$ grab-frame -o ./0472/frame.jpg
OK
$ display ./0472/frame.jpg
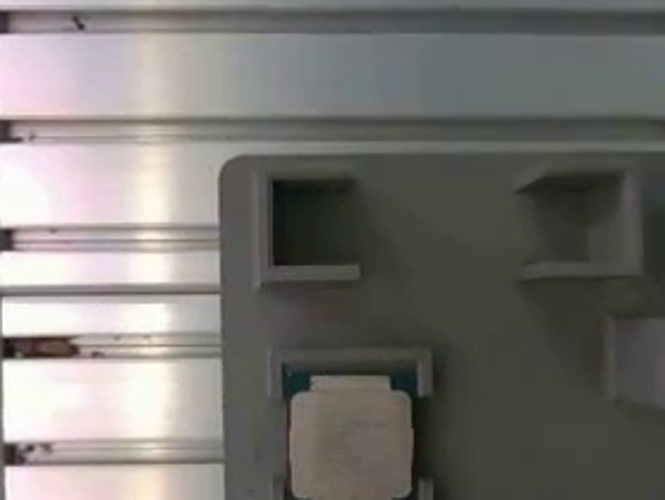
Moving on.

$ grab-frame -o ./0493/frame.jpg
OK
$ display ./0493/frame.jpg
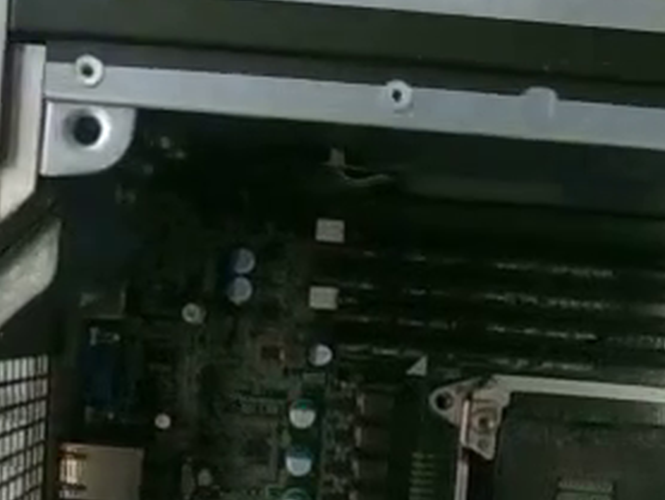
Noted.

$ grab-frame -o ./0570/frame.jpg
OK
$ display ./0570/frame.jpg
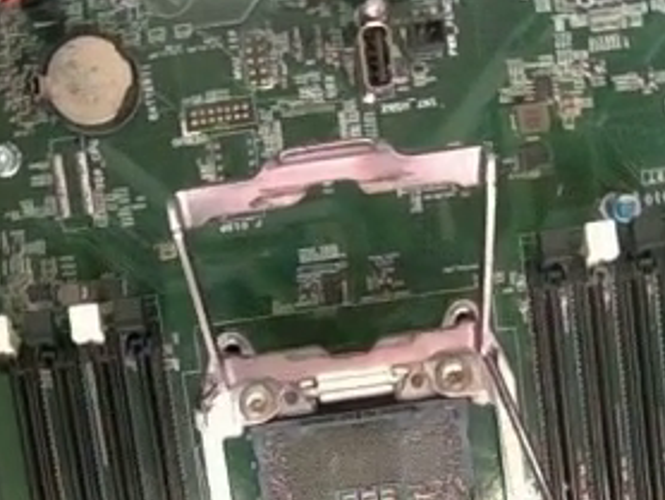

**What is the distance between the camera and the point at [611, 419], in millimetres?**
227 millimetres.

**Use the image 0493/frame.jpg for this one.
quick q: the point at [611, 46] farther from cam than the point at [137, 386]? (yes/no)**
No.

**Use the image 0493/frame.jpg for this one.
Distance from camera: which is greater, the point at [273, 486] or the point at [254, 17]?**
The point at [273, 486].

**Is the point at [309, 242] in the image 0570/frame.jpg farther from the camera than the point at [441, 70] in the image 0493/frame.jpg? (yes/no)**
Yes.

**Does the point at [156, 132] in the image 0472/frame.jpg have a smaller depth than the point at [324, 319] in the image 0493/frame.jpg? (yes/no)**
No.

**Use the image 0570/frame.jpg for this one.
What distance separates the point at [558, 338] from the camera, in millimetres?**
226 millimetres.

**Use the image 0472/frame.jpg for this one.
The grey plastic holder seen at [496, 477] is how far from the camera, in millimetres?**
345 millimetres.

